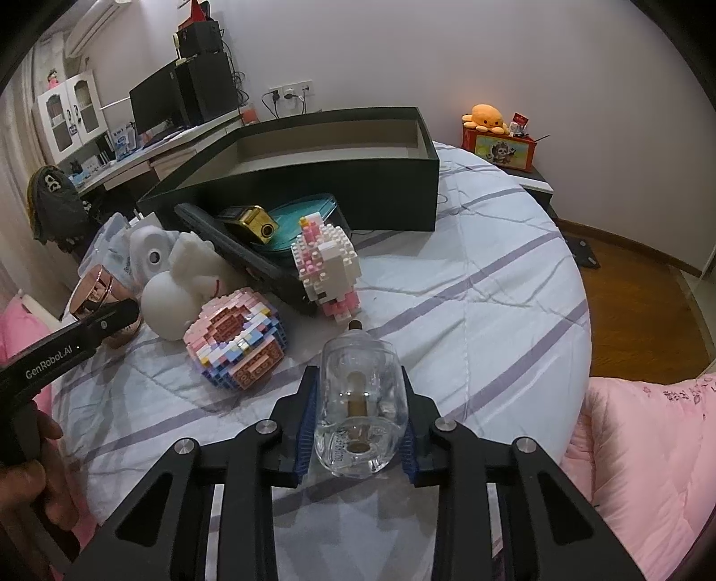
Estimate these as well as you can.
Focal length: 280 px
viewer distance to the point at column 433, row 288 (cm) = 16
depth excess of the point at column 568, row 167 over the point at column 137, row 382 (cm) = 89
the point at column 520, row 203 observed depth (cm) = 21
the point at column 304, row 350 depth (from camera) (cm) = 14
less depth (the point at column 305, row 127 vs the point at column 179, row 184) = point at column 179, row 184
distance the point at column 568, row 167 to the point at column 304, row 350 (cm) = 169
